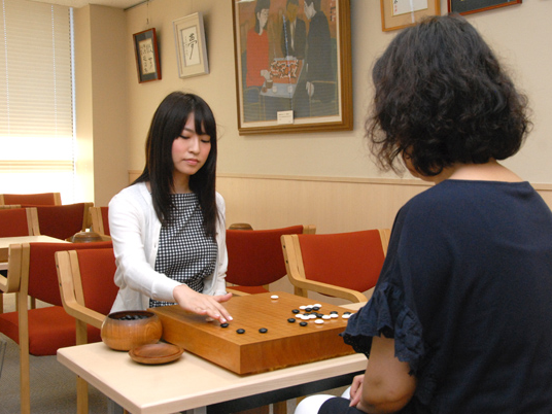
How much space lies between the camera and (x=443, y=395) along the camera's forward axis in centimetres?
94

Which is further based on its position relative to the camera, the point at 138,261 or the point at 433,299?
the point at 138,261

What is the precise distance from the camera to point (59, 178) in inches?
268

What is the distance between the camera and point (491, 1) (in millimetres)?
3049

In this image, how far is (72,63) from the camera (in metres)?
6.84

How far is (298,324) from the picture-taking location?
53.1 inches

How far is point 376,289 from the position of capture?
0.97m

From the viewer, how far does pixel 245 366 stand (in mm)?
1195

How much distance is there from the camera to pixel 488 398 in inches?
36.1

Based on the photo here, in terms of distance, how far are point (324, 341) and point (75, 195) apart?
20.0 ft

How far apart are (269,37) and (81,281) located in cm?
282

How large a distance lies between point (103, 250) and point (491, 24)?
2192mm

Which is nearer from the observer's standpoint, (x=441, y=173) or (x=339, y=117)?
(x=441, y=173)

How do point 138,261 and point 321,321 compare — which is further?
point 138,261

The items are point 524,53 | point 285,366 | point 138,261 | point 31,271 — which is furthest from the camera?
point 524,53

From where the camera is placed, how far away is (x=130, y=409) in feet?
3.56

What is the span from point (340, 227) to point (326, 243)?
135 cm

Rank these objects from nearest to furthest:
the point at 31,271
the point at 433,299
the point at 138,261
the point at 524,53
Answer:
the point at 433,299, the point at 138,261, the point at 31,271, the point at 524,53

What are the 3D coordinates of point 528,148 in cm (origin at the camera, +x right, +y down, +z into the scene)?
(122, -28, 295)

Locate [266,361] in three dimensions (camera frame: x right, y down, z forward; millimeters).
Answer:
(-19, 306, 1222)

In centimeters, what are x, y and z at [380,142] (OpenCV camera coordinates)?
(19, -12, 110)

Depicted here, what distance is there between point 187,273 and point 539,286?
52.1 inches

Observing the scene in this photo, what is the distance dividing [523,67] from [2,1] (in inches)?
213
